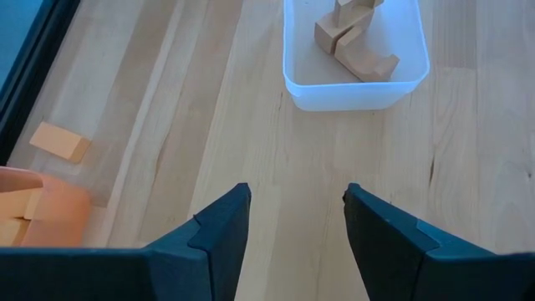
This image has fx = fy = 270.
In gripper-forward terms, how far away is the tan block at pixel x=328, y=33 from the tips in cm?
=> Roughly 22.5 centimeters ahead of the tips.
if the hand moves 8.5 centimeters straight ahead, does it still fall short of the small orange wooden block at pixel x=15, y=200
Answer yes or no.
=> yes
Is the tan block at pixel x=328, y=33 sitting left or right of the fingertips?
=> Confirmed: right.
How far left/right must the TCP travel to sit in line with the small orange wooden block at pixel x=15, y=200 in cm?
=> Close to 26.6 centimeters to the left.
